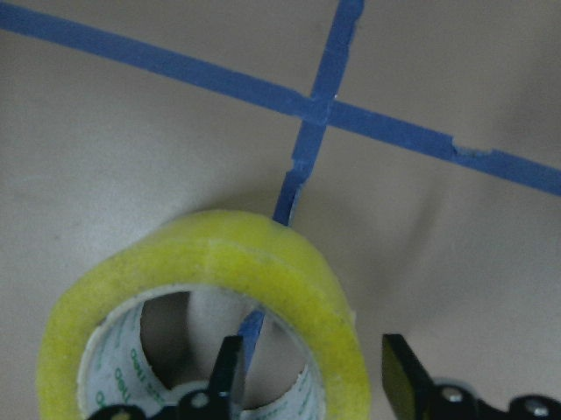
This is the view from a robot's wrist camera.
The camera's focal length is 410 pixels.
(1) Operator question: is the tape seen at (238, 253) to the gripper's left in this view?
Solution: Yes.
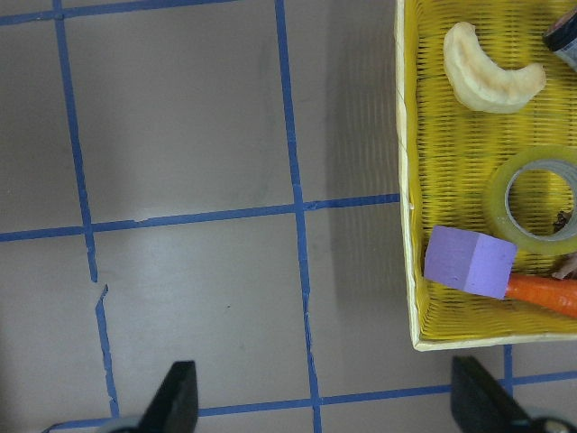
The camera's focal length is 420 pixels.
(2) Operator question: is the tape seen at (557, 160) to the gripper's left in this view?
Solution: No.
